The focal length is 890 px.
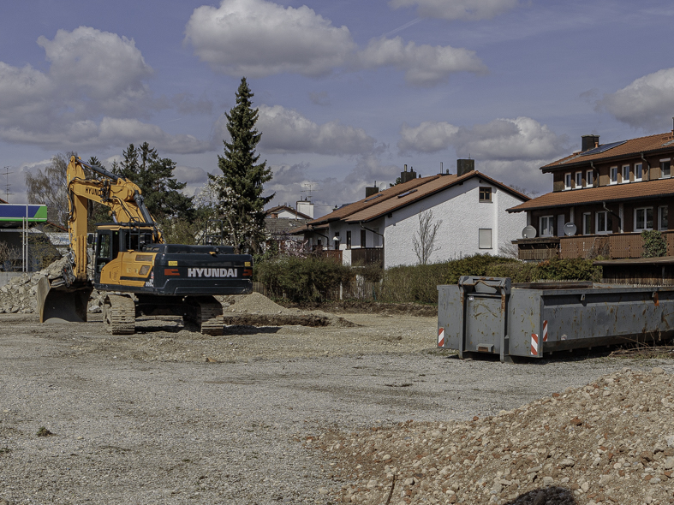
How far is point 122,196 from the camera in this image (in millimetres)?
26111

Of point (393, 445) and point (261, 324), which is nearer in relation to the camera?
point (393, 445)

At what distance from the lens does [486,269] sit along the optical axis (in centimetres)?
3744

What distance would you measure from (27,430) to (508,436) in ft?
20.3

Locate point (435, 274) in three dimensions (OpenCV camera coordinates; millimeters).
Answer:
(4323, 961, 38433)

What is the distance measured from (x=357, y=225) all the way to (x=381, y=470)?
4924cm

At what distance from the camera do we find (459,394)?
47.4 ft

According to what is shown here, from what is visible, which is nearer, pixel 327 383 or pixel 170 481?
pixel 170 481

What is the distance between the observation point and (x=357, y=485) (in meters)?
8.27

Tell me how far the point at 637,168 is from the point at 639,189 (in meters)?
3.36

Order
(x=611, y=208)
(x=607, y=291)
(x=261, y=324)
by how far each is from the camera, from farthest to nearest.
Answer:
1. (x=611, y=208)
2. (x=261, y=324)
3. (x=607, y=291)

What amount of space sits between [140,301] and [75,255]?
469 cm

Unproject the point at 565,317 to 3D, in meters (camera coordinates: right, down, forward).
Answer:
(4.89, 1.38, 18.44)

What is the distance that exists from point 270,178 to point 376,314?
1761 cm

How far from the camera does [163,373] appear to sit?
57.6ft

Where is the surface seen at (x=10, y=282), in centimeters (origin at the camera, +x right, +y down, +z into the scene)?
(-1462, 142, 4285)

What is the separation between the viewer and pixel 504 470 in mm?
7470

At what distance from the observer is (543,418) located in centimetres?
877

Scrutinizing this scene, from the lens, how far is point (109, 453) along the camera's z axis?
10087mm

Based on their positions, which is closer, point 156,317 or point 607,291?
point 607,291

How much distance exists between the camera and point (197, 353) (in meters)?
21.1

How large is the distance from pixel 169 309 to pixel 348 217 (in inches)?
1284

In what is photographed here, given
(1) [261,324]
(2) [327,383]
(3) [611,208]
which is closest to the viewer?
(2) [327,383]
